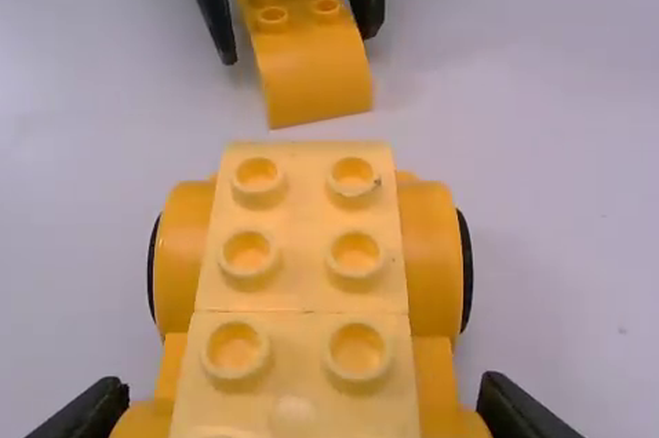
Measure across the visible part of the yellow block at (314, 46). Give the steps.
True span ~ 3.1 cm
Opposite edges: (257, 61), (358, 35)
Apparent span = sqrt((358 - 257)**2 + (61 - 35)**2) = 104 px
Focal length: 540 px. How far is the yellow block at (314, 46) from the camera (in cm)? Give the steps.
Distance = focal length * true span / apparent span = 540 * 3.1 / 104 = 16.1 cm
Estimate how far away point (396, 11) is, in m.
0.20
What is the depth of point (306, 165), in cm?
9.6
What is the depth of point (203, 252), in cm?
9.2
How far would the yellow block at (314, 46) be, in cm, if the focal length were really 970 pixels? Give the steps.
Distance = focal length * true span / apparent span = 970 * 3.1 / 104 = 28.9 cm
